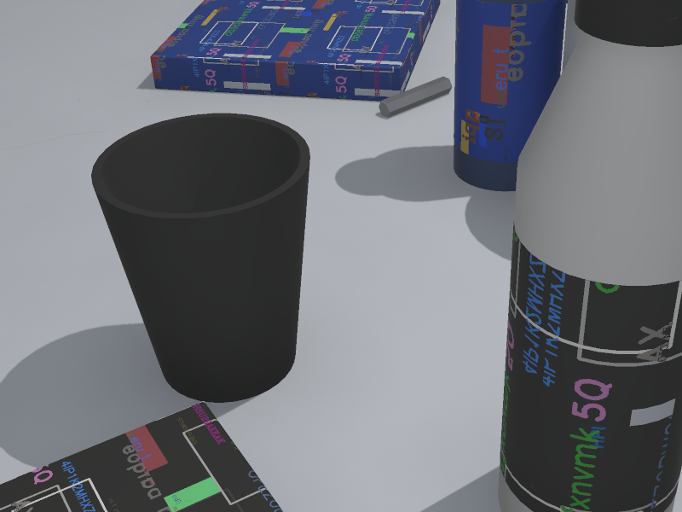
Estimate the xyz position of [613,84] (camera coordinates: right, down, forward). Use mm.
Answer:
(58, -37, 215)

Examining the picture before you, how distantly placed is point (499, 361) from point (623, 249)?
141 mm

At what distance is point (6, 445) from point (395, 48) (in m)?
0.311

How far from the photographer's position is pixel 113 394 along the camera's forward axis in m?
0.353

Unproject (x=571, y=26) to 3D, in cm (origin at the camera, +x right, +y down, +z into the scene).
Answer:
(9.0, -9.0, 39.3)

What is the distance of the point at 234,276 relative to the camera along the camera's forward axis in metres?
0.311

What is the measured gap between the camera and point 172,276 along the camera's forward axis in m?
0.310

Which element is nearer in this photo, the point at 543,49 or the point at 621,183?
the point at 621,183

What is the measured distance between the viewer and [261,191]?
0.356 meters

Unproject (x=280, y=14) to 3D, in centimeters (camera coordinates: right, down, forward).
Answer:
(-3.6, -14.4, 60.1)

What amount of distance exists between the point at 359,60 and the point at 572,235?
32.9 cm

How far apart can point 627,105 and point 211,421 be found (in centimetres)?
15.5

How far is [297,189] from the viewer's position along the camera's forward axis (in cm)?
31.1

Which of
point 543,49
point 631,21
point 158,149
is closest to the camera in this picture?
point 631,21

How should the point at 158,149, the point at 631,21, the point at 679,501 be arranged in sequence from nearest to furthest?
the point at 631,21, the point at 679,501, the point at 158,149

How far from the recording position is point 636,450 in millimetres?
257

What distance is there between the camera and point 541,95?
434mm

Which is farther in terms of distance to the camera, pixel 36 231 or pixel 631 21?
pixel 36 231

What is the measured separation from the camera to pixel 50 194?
47.3cm

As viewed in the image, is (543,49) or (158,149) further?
(543,49)

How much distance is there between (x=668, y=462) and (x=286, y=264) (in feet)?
0.426

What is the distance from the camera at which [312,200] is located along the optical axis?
45.8 cm
